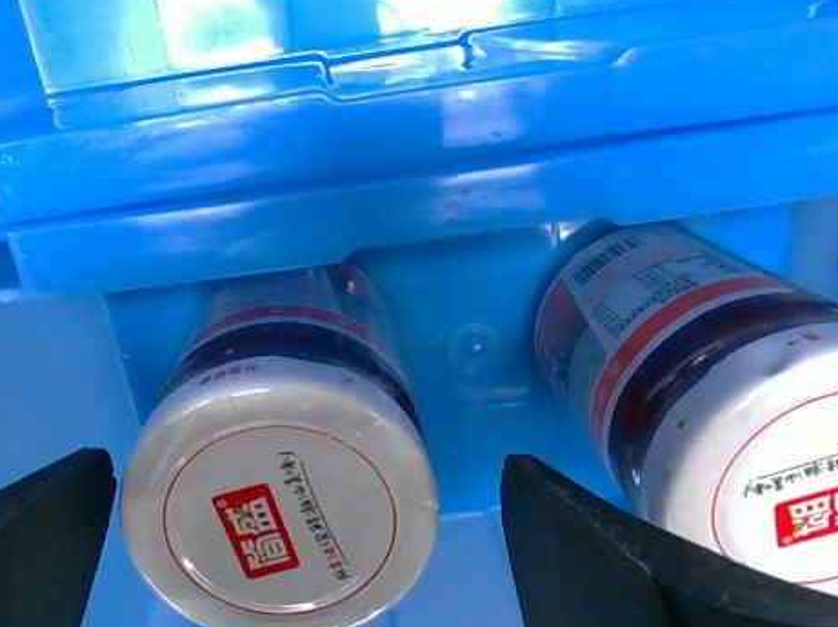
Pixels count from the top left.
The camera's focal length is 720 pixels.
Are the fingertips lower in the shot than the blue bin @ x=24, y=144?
Yes.
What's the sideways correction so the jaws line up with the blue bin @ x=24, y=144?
3.5 centimeters left.
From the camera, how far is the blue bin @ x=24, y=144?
9.3 centimeters.
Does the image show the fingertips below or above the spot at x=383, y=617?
Above.
